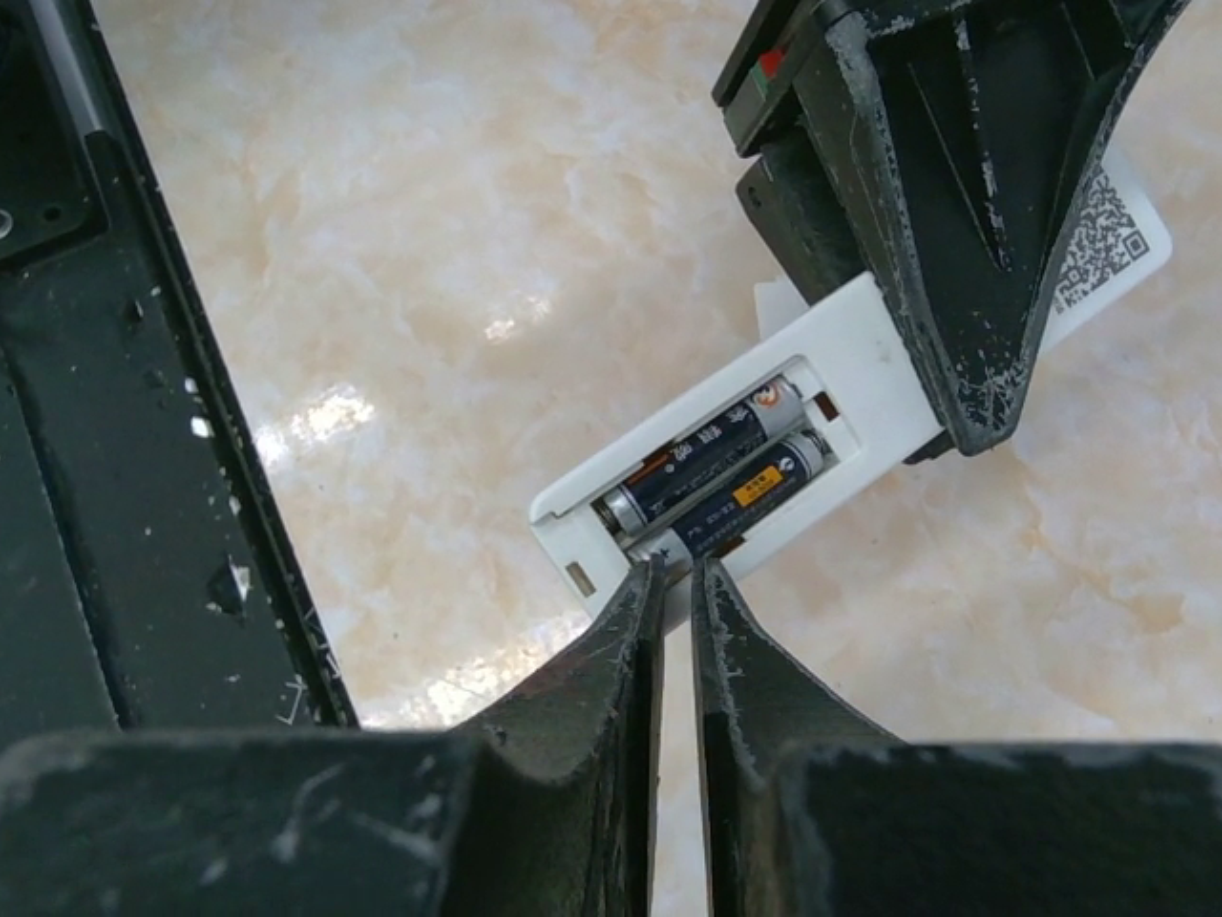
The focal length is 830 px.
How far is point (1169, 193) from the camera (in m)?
0.34
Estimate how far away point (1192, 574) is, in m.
0.30
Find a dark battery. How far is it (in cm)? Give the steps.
Position in the image: (697, 459)
Edges: (604, 521), (796, 393)
Apparent span = √((796 - 604)² + (521 - 393)²) = 231 px
Physical span ≈ 4.4 cm
Depth = focal length · physical span / apparent span = 830 · 4.4 / 231 = 15.8 cm
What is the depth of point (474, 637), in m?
0.30
